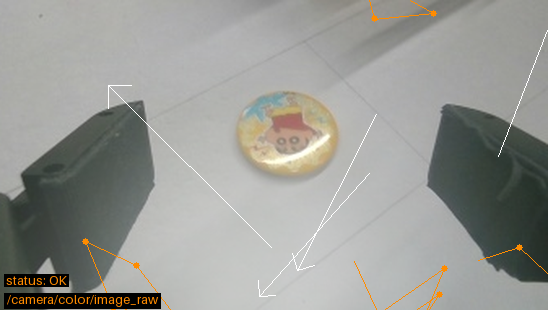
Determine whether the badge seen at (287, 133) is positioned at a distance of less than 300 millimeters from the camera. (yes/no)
Yes.
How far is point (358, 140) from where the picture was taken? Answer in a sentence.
The depth is 157 millimeters.
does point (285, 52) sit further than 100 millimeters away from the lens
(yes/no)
Yes.
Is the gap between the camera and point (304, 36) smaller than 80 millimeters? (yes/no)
No.
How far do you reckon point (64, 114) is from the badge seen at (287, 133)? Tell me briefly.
Around 102 millimeters, point to point.
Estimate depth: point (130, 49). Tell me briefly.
Around 180 millimeters.
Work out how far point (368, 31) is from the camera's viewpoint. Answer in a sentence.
It's roughly 190 millimeters from the lens.
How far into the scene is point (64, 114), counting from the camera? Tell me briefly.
159 millimeters, roughly.
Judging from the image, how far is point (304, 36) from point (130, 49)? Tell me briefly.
Around 91 millimeters.
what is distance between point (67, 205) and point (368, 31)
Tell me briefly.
Around 172 millimeters.
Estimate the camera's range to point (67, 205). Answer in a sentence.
That's 64 millimeters.
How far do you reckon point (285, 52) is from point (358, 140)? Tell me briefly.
Roughly 61 millimeters in a straight line.
